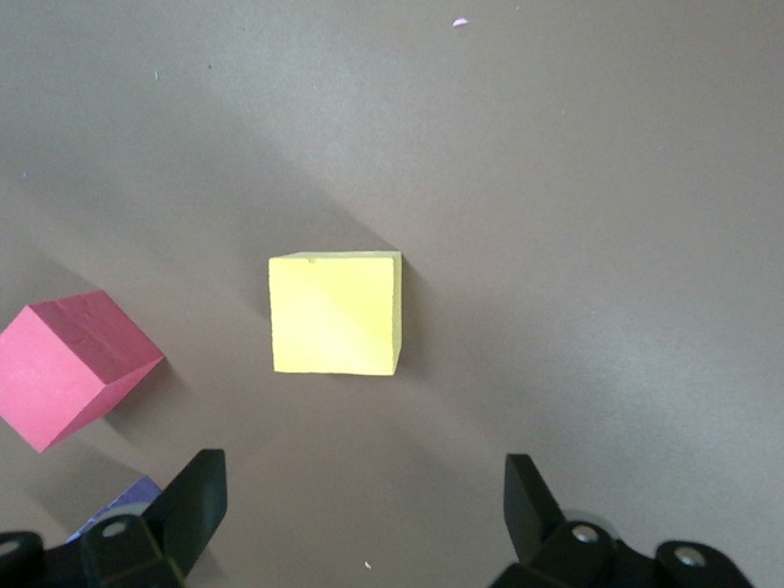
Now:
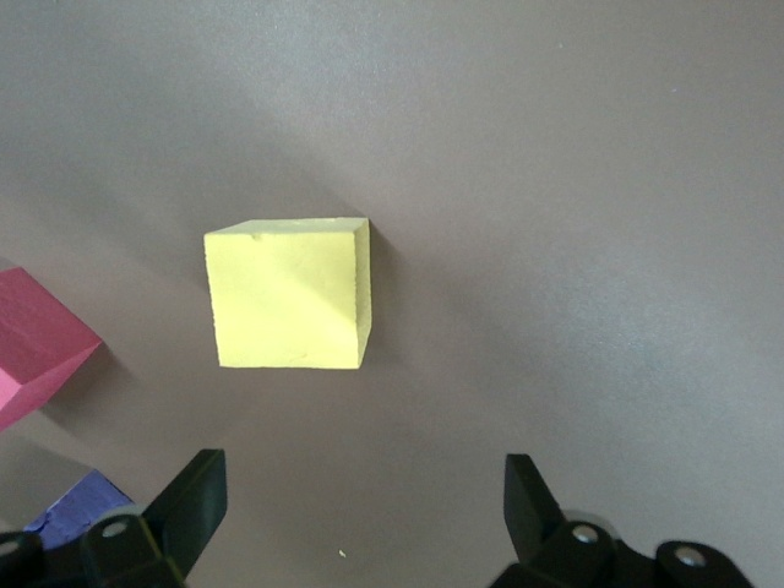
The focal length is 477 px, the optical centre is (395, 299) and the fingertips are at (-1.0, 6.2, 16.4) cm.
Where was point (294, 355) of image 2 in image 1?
[338, 362]
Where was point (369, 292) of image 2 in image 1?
[400, 315]
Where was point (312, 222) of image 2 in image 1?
[355, 253]
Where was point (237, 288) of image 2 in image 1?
[294, 303]
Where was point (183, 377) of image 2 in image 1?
[233, 390]
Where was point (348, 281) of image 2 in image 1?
[386, 298]
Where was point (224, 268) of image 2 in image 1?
[284, 286]
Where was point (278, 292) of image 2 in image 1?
[328, 307]
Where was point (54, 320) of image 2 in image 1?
[128, 335]
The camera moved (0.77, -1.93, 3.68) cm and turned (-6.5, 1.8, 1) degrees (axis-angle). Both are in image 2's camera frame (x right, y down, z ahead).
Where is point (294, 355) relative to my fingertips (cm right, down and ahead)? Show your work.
Match in image 1: (338, 362)
Lens distortion: small
Without the rotation = (338, 362) rotated by (6.5, -1.8, -1) degrees = (324, 309)
Disparity in y = 309 − 355 = -46 px
Pixels from centre = 309 − 299 = 10 px
Depth = (focal length × move down − pixels from centre × move ahead) ÷ disparity = (477 × (-1.93) − 10 × 3.68) ÷ (-46) = (-920.61 − 36.8) ÷ (-46) = -957.41 ÷ (-46) = 20.8 cm
Right of the camera = (x − centre x) × depth ÷ focal length = (294 − 395) × 20.8 ÷ 477 = -4.4 cm
Down from the camera = (y − centre y) × depth ÷ focal length = (355 − 299) × 20.8 ÷ 477 = 2.4 cm
From the fingertips = (right, down, depth) − fingertips = (-4.4, 2.4, 20.8) − (-1.0, 6.2, 16.4) = (-3.4, -3.8, 4.4) cm
Is that point where the fingertips would close? no
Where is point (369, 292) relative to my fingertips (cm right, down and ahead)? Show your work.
Match in image 1: (400, 315)
Lens distortion: small
Without the rotation = (400, 315) rotated by (6.5, -1.8, -1) degrees = (385, 261)
Disparity in y = 261 − 292 = -31 px
Pixels from centre = 261 − 299 = -38 px
Depth = (focal length × move down − pixels from centre × move ahead) ÷ disparity = (477 × (-1.93) − (-38) × 3.68) ÷ (-31) = (-920.61 − (-139.84)) ÷ (-31) = -780.77 ÷ (-31) = 25.2 cm
Right of the camera = (x − centre x) × depth ÷ focal length = (369 − 395) × 25.2 ÷ 477 = -1.4 cm
Down from the camera = (y − centre y) × depth ÷ focal length = (292 − 299) × 25.2 ÷ 477 = -0.4 cm
From the fingertips = (right, down, depth) − fingertips = (-1.4, -0.4, 25.2) − (-1.0, 6.2, 16.4) = (-0.4, -6.6, 8.8) cm
Is that point where the fingertips would close? no
